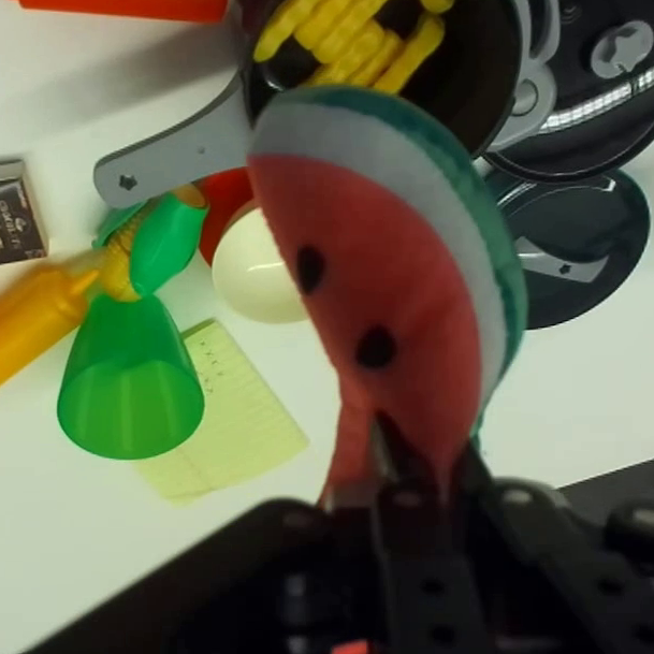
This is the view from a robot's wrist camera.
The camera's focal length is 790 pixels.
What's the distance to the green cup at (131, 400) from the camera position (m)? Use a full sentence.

From the look of it, the green cup at (131, 400) is 0.464 m from the camera.

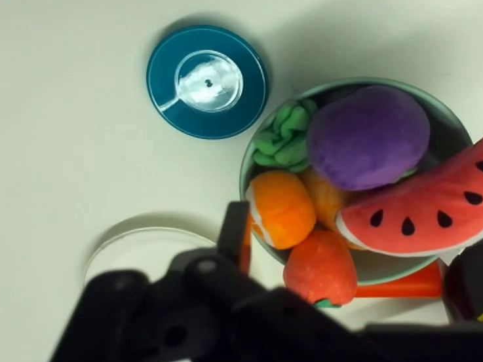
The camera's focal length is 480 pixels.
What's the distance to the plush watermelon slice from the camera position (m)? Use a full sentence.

From the look of it, the plush watermelon slice is 0.288 m from the camera.

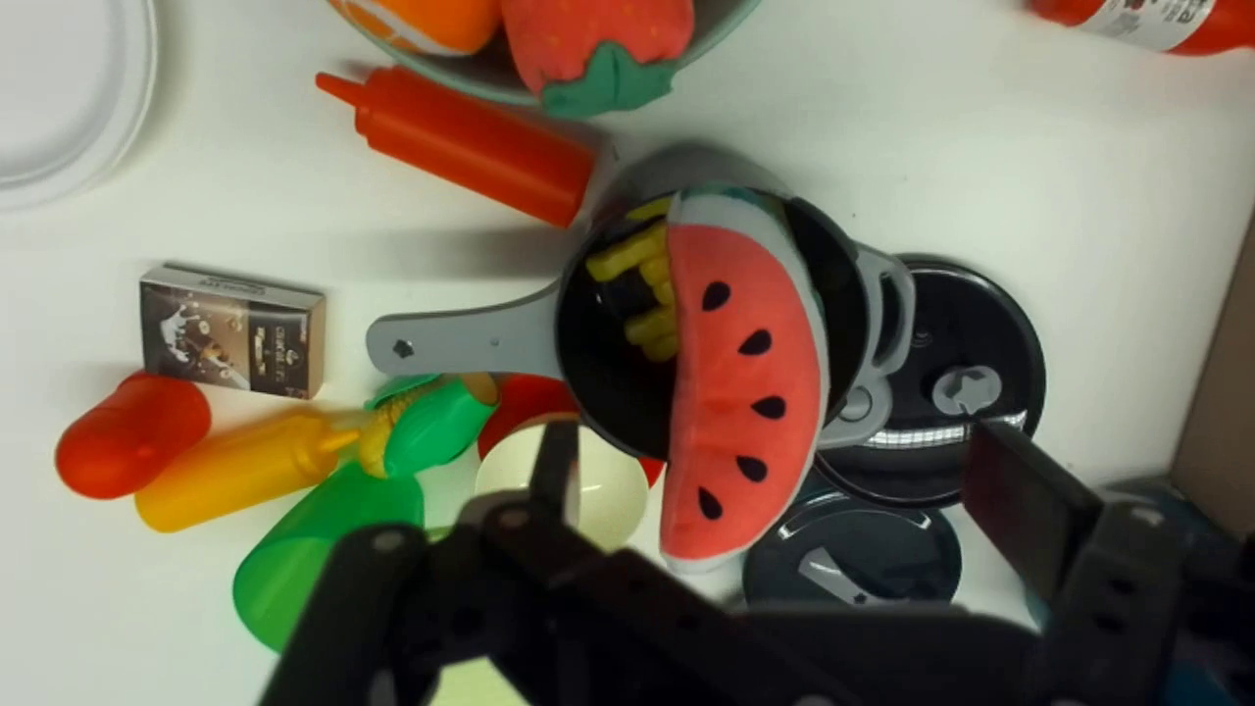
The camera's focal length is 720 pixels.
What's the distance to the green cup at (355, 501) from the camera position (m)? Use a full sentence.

From the look of it, the green cup at (355, 501) is 0.332 m from the camera.

